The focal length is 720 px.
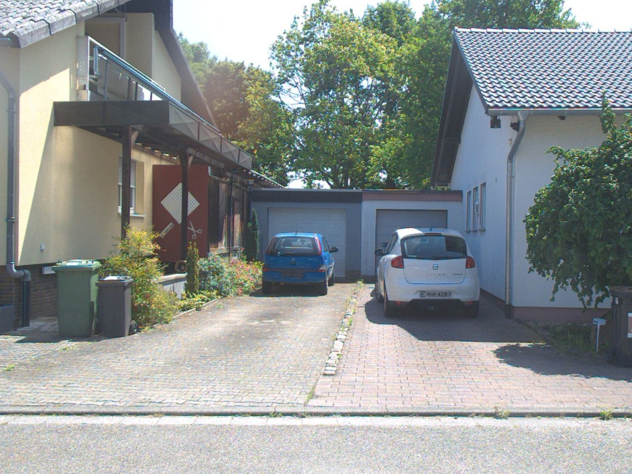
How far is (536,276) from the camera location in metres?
12.7

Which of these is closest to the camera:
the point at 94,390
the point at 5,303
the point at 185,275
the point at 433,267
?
the point at 94,390

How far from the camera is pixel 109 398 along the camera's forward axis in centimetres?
677

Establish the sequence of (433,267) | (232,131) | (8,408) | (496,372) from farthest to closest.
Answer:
(232,131) > (433,267) > (496,372) > (8,408)

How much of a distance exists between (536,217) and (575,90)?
371 centimetres

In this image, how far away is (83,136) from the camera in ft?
43.8

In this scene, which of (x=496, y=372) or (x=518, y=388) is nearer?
(x=518, y=388)

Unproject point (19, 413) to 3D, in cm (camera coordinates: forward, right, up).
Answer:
(629, -256, -146)

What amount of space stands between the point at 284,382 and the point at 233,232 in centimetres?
1268

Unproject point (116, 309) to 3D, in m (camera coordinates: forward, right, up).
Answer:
(10.56, -2.90, -1.00)

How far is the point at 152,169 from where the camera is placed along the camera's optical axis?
17.5 meters

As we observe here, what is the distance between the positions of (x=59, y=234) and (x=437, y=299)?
260 inches

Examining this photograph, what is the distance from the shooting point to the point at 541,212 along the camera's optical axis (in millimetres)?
10393

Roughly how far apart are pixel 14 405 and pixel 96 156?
8.19 meters

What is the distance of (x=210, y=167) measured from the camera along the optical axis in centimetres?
1969

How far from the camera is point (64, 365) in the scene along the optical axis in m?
8.43

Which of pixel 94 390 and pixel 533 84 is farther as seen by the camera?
pixel 533 84

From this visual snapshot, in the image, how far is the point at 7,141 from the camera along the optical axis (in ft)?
36.5

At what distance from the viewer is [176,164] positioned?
19470 millimetres

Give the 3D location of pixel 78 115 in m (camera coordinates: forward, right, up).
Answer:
(12.21, -3.99, 1.94)

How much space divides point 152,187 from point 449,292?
8260 mm

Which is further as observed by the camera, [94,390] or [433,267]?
[433,267]

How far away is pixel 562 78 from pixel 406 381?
8304 millimetres
